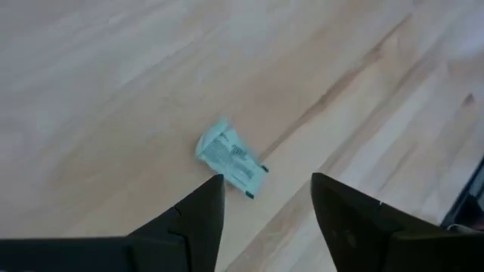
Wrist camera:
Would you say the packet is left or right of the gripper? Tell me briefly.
Relative to the gripper, the packet is on the left.
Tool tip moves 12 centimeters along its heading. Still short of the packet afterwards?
No
